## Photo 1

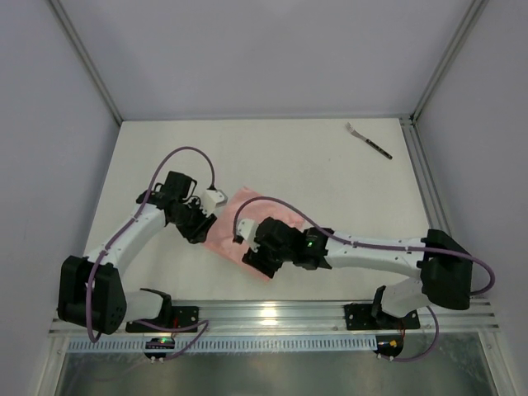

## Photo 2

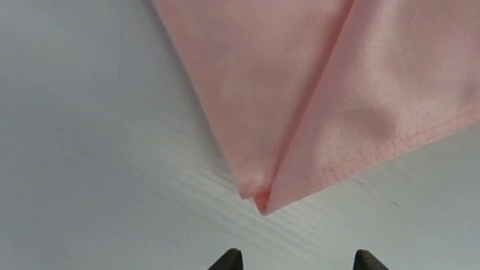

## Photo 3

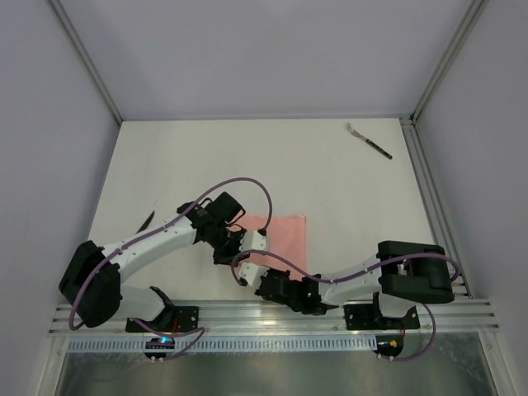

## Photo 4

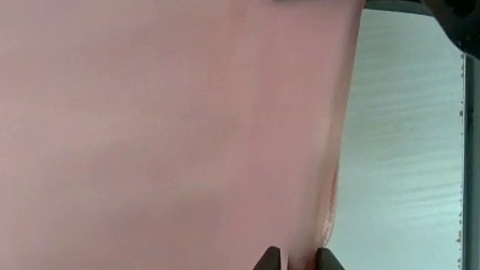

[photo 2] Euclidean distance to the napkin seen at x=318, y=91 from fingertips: 8 centimeters
